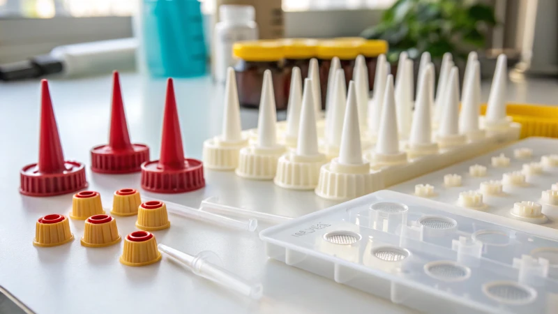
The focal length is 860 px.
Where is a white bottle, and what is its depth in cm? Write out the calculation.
Pixel: (231, 34)
Edge pixels: (215, 79), (243, 5)
Span in the image = √((243 − 215)² + (79 − 5)²) = 79 px
Real span ≈ 8.2 cm
Distance from the camera = focal length × real span / span in the image = 860 × 8.2 / 79 = 89.3 cm
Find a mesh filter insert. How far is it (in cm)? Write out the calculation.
Pixel: (510, 292)
Edge pixels: (483, 289), (536, 296)
Span in the image = √((536 − 483)² + (296 − 289)²) = 53 px
Real span ≈ 2.6 cm
Distance from the camera = focal length × real span / span in the image = 860 × 2.6 / 53 = 42.2 cm
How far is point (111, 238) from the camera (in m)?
0.482
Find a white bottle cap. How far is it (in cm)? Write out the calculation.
Pixel: (305, 153)
Edge pixels: (296, 189), (310, 80)
Span in the image = √((310 − 296)² + (189 − 80)²) = 110 px
Real span ≈ 7.2 cm
Distance from the camera = focal length × real span / span in the image = 860 × 7.2 / 110 = 56.3 cm
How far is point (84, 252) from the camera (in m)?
0.474
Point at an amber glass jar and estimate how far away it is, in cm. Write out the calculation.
Pixel: (340, 53)
Edge pixels: (321, 107), (345, 39)
Span in the image = √((345 − 321)² + (107 − 39)²) = 72 px
Real span ≈ 6.9 cm
Distance from the camera = focal length × real span / span in the image = 860 × 6.9 / 72 = 82.4 cm
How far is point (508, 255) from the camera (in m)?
0.448
